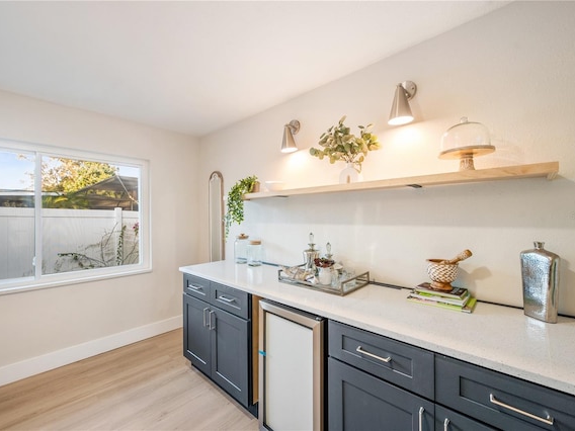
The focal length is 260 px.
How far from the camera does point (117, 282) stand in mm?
2826

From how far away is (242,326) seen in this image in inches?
70.7

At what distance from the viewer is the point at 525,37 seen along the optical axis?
4.41ft

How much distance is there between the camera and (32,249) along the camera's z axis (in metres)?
2.39

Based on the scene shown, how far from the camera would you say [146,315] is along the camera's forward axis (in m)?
3.02

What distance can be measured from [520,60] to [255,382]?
241 centimetres

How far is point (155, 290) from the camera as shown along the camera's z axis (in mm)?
3115

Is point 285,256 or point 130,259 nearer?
point 285,256

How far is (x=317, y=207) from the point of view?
2195 mm

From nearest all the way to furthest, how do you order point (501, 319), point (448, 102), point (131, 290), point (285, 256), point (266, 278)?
point (501, 319), point (448, 102), point (266, 278), point (285, 256), point (131, 290)

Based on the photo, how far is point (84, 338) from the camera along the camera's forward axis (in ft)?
8.47

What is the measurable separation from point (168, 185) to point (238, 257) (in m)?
1.38

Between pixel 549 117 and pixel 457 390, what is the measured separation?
1.32 metres

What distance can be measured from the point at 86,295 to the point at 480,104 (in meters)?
3.59

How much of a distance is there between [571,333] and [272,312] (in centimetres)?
134

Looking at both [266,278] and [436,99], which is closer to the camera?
[436,99]

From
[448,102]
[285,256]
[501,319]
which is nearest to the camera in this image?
[501,319]

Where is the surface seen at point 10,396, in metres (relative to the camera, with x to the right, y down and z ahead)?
(-2.17, 1.42, 2.01)

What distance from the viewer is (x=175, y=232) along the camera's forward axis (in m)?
3.32

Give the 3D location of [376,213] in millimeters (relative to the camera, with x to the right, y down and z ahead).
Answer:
(621, -10, 1863)

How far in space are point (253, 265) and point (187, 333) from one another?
2.73 ft

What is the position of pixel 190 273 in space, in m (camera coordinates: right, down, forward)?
(-0.85, 0.51, 2.27)

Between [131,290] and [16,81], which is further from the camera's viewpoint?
[131,290]
